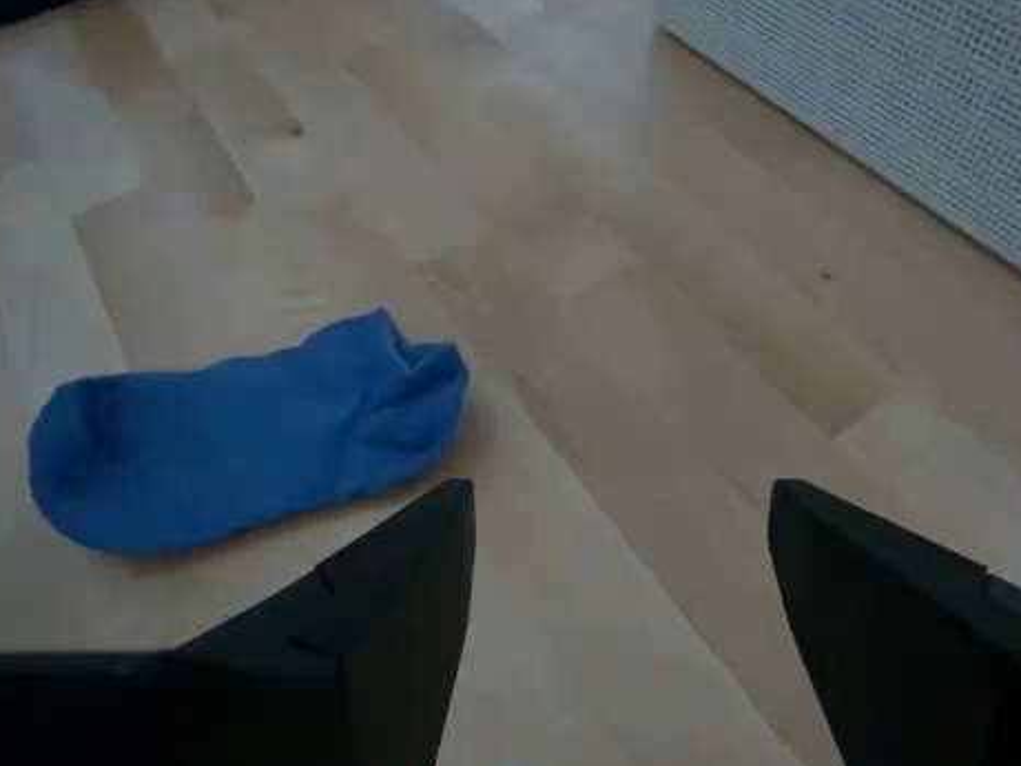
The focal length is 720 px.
> How long is the blue sock please, in centimeters? Answer in JSON.
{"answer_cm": 16.6}
